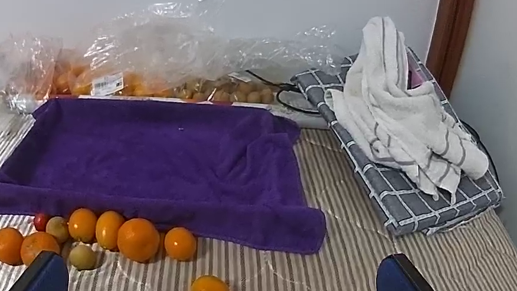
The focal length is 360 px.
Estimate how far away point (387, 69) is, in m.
0.44
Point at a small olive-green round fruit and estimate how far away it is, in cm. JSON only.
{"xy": [82, 255], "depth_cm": 32.4}
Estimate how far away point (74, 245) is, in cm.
35.4
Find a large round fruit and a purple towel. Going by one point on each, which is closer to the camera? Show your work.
Large round fruit: at (138, 237), depth: about 32.9 cm
Purple towel: at (216, 170), depth: about 45.1 cm
Depths: 32.9 < 45.1
Closer to the camera: large round fruit
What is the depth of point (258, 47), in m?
0.54
